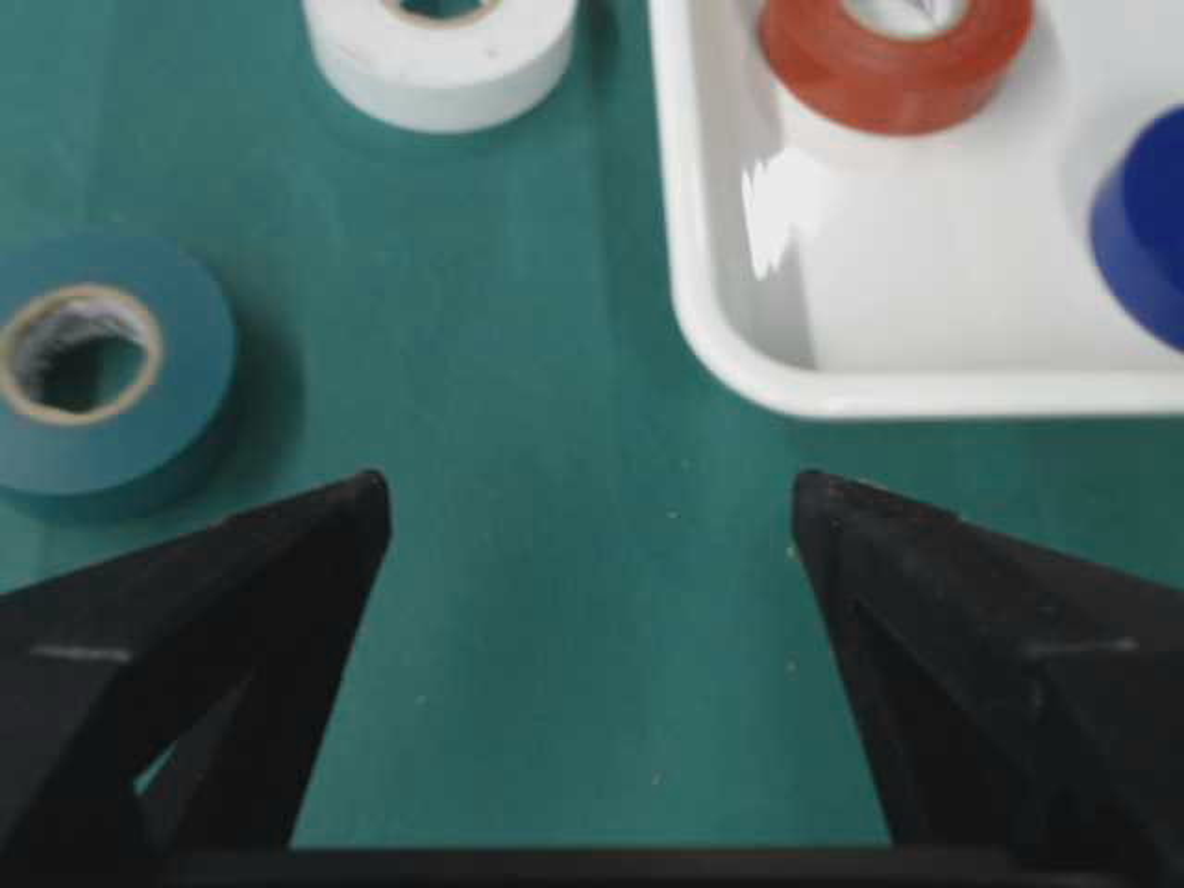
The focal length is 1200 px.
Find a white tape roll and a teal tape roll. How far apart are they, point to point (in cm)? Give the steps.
White tape roll: at (470, 73), depth ~ 32.0 cm
Teal tape roll: at (108, 461), depth ~ 27.0 cm
Difference across the image ~ 12.9 cm
Depth difference = 32.0 - 27.0 = 5.0 cm
Distance = sqrt(difference across the image**2 + depth difference**2) = sqrt(12.9**2 + 5.0**2) = 13.8 cm
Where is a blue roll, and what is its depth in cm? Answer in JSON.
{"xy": [1136, 226], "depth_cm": 30.9}
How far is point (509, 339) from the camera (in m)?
0.31
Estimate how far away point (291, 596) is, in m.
0.12
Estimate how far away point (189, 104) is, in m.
0.33
